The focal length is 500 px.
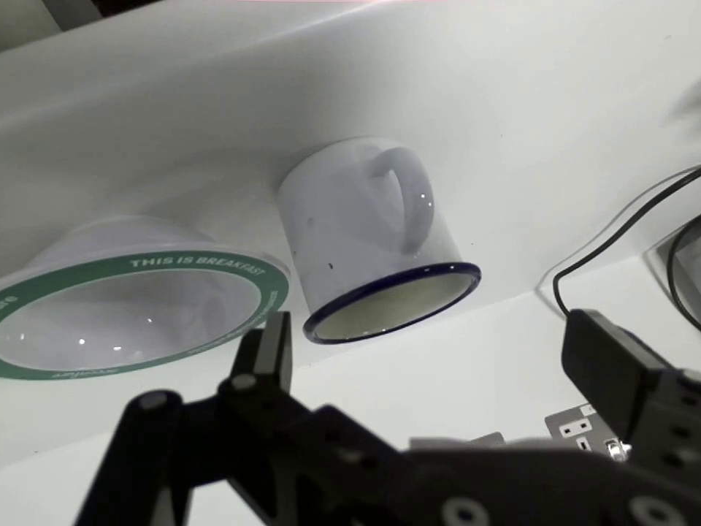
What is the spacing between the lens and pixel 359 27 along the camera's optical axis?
186 mm

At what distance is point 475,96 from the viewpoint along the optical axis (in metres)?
0.248

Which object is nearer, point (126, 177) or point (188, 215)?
point (126, 177)

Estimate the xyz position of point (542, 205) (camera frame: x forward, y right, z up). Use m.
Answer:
(0.422, 0.158, 0.047)

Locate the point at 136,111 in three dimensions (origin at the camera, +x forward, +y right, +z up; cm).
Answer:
(18.4, -8.0, 5.7)

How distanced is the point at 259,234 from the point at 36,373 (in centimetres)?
14.5

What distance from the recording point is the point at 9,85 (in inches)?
6.89

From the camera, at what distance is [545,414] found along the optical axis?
0.672m

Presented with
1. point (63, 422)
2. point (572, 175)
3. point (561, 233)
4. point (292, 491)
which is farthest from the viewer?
point (63, 422)

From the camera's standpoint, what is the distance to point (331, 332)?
0.832 feet

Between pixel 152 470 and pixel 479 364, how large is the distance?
65.5cm

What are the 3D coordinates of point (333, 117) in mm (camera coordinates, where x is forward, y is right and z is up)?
(226, -8, 66)

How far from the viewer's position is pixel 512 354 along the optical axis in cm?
70.0

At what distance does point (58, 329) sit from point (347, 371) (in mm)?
495

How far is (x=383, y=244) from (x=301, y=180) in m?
0.057

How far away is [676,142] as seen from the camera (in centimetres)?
39.3

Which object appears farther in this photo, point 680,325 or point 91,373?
point 680,325

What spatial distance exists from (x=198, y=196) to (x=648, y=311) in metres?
0.676

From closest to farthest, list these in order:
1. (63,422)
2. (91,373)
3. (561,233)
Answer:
(91,373) < (561,233) < (63,422)

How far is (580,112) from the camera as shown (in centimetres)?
29.9

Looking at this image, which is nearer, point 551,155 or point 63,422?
point 551,155

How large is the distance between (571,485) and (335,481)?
0.037 m

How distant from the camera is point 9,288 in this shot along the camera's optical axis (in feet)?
0.588
